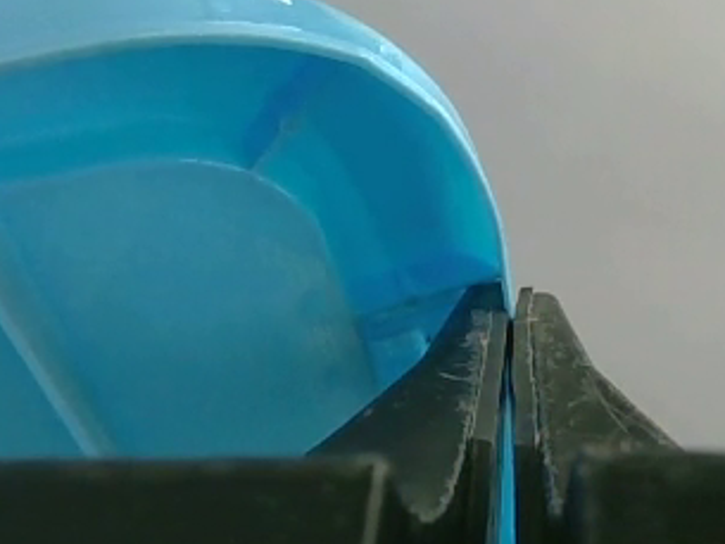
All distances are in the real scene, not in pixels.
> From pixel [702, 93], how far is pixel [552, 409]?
76.6 cm.
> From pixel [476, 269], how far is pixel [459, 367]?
3.4 cm.
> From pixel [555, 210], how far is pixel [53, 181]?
71.8 cm.
